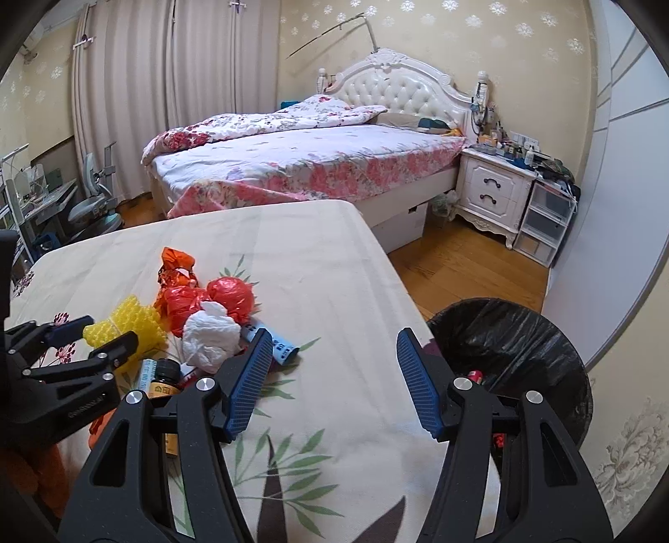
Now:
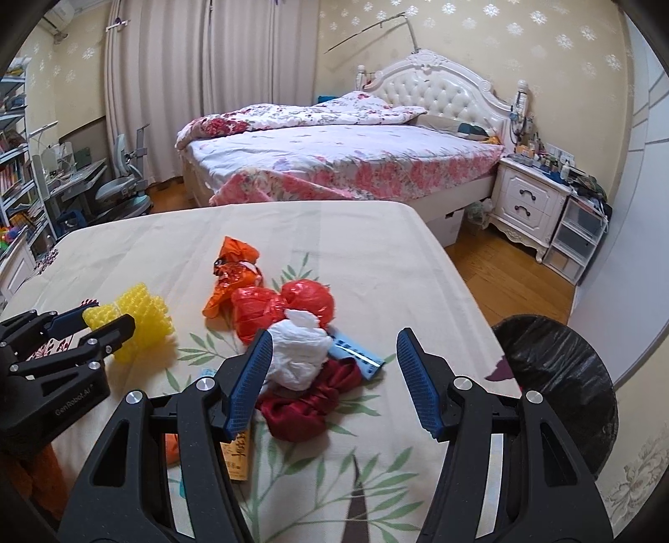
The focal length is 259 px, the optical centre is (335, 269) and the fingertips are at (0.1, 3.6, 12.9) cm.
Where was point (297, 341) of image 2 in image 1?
[206, 327]
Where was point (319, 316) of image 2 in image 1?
[236, 308]
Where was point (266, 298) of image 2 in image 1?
[192, 295]
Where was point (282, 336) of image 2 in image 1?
[195, 324]
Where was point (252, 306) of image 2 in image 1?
[179, 302]
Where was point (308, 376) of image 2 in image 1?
[218, 359]
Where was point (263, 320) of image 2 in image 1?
[187, 313]
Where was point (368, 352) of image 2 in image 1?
[284, 340]
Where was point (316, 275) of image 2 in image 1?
[248, 274]
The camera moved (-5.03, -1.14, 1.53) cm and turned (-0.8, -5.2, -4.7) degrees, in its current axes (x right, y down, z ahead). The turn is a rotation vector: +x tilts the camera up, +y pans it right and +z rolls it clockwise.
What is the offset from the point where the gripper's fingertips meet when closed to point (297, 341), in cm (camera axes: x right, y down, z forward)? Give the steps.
Match in image 1: (206, 327)
Lens distortion: too large to triangulate
Depth by eye ≈ 14.1 cm
Right of the camera ≈ -2.1 cm
Down from the camera ≈ 4.1 cm
From the fingertips = (right, down, depth) - fingertips = (-2.1, 4.1, 14.1) - (0.1, 3.6, 12.9) = (-2.2, 0.5, 1.2) cm
Between the fingers? maybe
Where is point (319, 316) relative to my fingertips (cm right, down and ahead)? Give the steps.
Match in image 1: (236, 308)
Lens distortion: too large to triangulate
Depth by eye ≈ 18.4 cm
Right of the camera = (x - centre x) × depth / focal length = (319 - 335) × 18.4 / 259 = -1.1 cm
Down from the camera = (y - centre y) × depth / focal length = (316 - 269) × 18.4 / 259 = 3.3 cm
From the fingertips = (right, down, depth) - fingertips = (-1.1, 3.3, 18.4) - (0.1, 3.6, 12.9) = (-1.2, -0.3, 5.5) cm
Between the fingers? no
